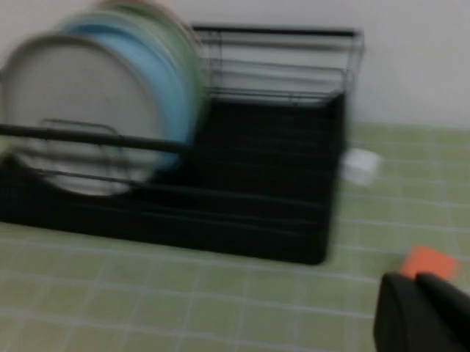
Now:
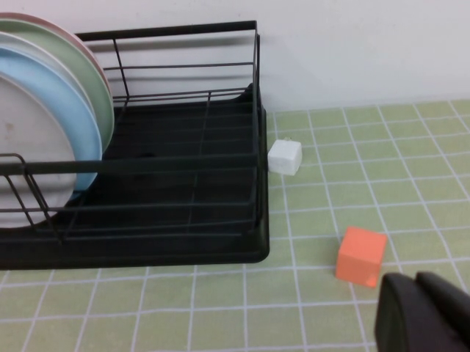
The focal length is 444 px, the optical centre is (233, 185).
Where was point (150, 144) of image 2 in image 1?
[230, 136]
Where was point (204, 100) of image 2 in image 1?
[290, 100]
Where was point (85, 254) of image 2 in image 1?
[156, 229]
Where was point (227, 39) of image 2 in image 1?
[321, 43]
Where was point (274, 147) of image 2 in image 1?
[351, 156]
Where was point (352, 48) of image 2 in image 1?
[450, 66]
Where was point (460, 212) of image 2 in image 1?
out of view
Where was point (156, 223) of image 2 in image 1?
[224, 211]
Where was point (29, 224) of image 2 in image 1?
[112, 193]
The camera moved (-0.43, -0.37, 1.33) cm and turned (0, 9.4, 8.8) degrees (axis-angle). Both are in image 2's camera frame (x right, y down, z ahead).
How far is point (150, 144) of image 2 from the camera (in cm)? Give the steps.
In image 1: (230, 136)
Lens distortion: small
With the camera's turn undone = (230, 136) rotated by (0, -9.4, -8.8) degrees = (149, 142)
Disparity in y = 142 − 144 = -2 px, too small to triangulate
Depth by eye ≈ 59.2 cm
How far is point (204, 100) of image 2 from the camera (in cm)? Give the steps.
In image 1: (290, 100)
Lens distortion: small
With the camera's turn undone = (290, 100) rotated by (0, -9.4, -8.8) degrees = (204, 98)
Disparity in y = 98 − 100 = -2 px, too small to triangulate
Depth by eye ≈ 67.0 cm
